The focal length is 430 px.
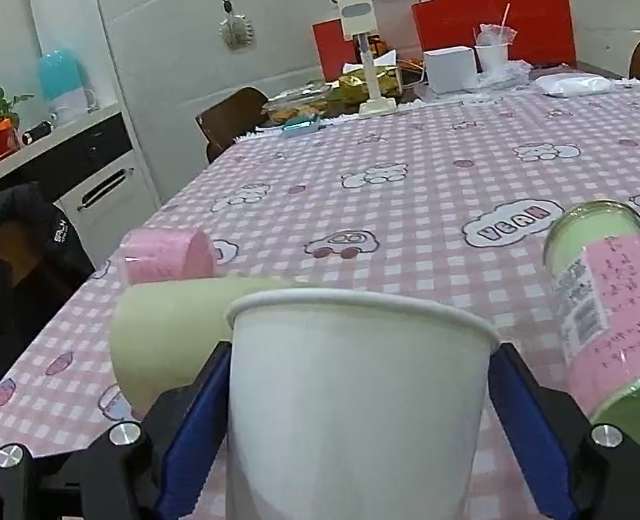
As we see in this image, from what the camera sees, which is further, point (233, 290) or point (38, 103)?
point (38, 103)

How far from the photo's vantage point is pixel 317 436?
0.080 metres

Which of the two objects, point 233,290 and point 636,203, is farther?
point 636,203

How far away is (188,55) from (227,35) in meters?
0.157

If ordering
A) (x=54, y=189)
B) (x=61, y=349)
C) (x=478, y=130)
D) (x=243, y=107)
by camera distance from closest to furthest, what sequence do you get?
(x=61, y=349) → (x=478, y=130) → (x=243, y=107) → (x=54, y=189)

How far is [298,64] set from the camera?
124.0 cm

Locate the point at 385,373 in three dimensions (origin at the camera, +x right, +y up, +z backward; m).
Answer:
(0.012, -0.022, -0.082)

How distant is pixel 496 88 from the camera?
2.301ft

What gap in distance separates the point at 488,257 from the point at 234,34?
1.230m

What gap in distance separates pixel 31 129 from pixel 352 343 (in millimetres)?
1526

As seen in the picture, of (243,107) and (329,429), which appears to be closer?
(329,429)

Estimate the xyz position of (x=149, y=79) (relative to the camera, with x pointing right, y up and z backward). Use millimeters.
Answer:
(-615, 623, -1354)

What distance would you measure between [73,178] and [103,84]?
1.380 feet

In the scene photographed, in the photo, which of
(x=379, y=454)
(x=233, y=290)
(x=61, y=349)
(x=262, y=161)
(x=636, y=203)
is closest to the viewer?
(x=379, y=454)

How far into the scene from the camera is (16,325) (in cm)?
81.7

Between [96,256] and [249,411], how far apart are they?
1376 mm

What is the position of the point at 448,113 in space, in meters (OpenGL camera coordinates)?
(0.207, 0.239, -0.659)

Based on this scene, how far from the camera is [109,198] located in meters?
1.347

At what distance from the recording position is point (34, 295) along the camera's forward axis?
0.883 meters

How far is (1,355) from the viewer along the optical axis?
0.760 meters

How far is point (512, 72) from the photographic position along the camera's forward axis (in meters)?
0.701

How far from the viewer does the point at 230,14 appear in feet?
3.904

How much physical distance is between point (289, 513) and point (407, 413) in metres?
0.033
